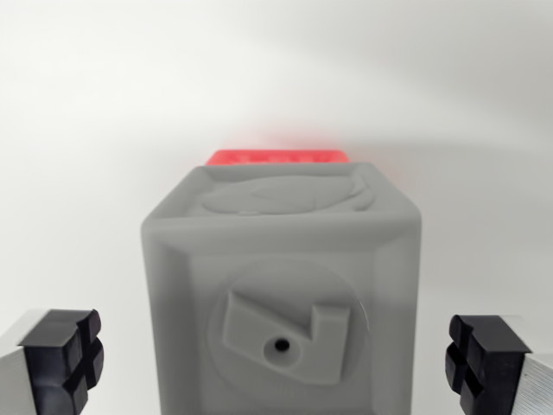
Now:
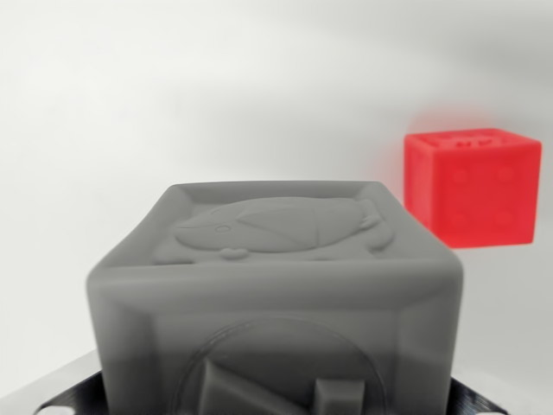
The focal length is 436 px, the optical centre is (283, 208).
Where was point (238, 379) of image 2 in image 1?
moved
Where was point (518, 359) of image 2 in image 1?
out of view
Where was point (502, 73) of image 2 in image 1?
[352, 69]
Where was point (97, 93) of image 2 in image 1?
out of view
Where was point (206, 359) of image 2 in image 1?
moved
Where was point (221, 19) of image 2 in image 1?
out of view
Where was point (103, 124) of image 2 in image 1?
out of view
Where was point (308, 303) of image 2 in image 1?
moved
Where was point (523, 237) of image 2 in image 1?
hidden
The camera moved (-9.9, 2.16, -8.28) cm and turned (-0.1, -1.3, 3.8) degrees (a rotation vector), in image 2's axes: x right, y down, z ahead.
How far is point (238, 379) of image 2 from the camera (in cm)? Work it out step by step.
In image 1: it moved, so can't triangulate
Depth ≈ 7.2 cm
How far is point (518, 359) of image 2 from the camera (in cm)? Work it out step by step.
In image 1: out of view, so can't triangulate
Depth ≈ 30.9 cm
